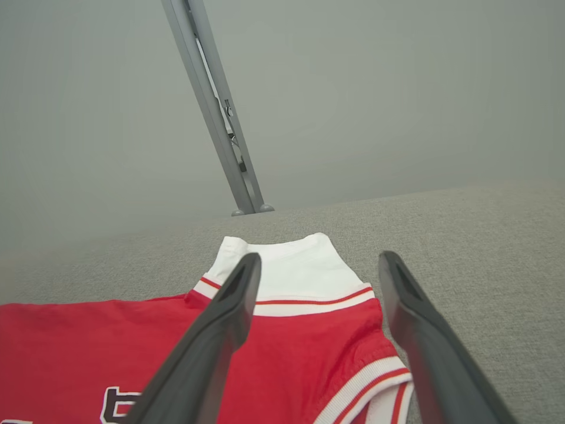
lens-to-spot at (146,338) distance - 244 mm
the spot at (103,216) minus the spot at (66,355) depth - 617 mm
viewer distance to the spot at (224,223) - 425 mm
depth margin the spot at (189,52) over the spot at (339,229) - 289 mm
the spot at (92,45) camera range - 641 mm
